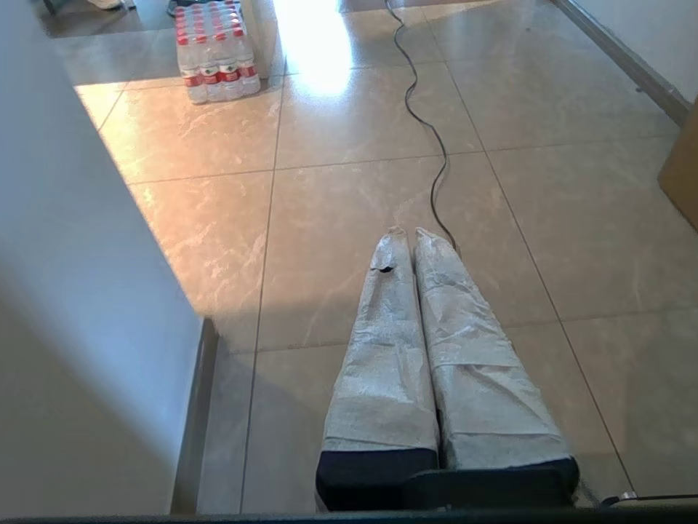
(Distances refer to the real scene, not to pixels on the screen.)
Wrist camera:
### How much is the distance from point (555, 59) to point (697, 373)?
around 4 ft

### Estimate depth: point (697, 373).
around 3 ft

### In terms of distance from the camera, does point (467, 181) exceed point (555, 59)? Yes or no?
no

